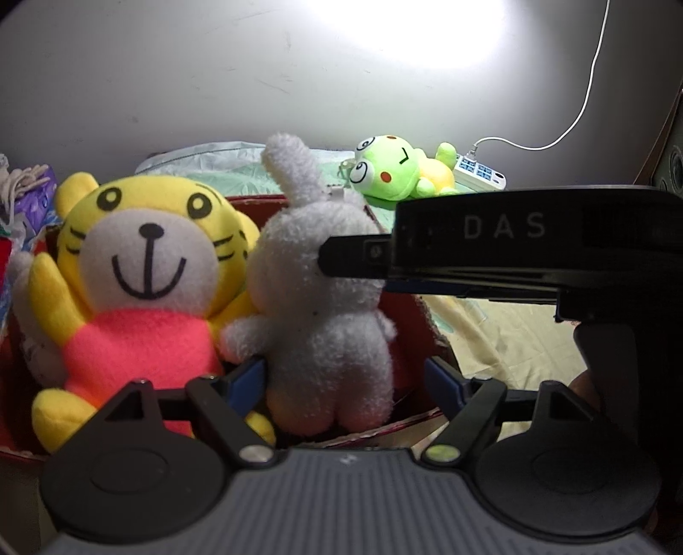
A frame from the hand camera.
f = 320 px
**Question:** I'd like the distance from the camera to the surface at (104,109). Answer in inches. Answer in a sentence.
**Answer:** From the viewpoint of this photo, the surface at (104,109) is 15.9 inches away.

**Question:** I'd like the distance from the camera to the surface at (331,502). Answer in inches. Answer in a sentence.
**Answer:** From the viewpoint of this photo, the surface at (331,502) is 1.8 inches away.

**Question:** I'd like the distance from the camera to the surface at (180,385). Answer in inches. Answer in a sentence.
**Answer:** From the viewpoint of this photo, the surface at (180,385) is 5.0 inches away.

**Question:** I'd like the distance from the camera to the surface at (305,343). Answer in inches. Answer in a sentence.
**Answer:** From the viewpoint of this photo, the surface at (305,343) is 5.8 inches away.

**Question:** I'd like the distance from the camera to the surface at (303,536). Answer in inches. Answer in a sentence.
**Answer:** From the viewpoint of this photo, the surface at (303,536) is 1.5 inches away.

